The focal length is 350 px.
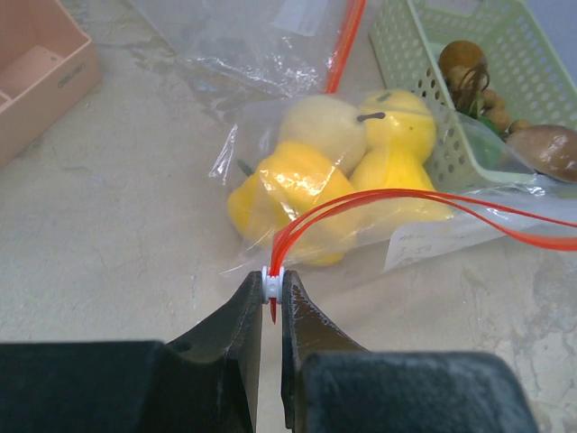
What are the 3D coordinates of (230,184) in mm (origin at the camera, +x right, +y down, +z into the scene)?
(-55, -31, 309)

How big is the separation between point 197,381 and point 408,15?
428mm

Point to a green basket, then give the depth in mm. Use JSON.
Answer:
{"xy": [424, 81], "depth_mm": 352}

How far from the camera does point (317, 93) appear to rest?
38.6 centimetres

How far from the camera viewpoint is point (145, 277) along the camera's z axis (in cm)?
25.5

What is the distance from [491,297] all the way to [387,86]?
264mm

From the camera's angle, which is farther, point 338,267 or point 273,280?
point 338,267

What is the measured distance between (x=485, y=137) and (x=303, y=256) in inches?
7.89

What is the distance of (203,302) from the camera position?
0.260 m

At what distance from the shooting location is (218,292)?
26.6 cm

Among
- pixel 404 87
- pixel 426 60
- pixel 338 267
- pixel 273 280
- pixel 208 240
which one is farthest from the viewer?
pixel 404 87

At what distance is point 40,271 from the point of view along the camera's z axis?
23.6cm

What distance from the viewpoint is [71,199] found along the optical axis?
0.860 ft

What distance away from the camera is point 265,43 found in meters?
0.398

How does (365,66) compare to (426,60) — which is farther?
(365,66)

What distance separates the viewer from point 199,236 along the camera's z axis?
11.04 inches

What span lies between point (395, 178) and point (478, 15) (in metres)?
0.369

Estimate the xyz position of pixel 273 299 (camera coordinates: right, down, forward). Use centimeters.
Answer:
(-0.7, 2.9, 12.6)
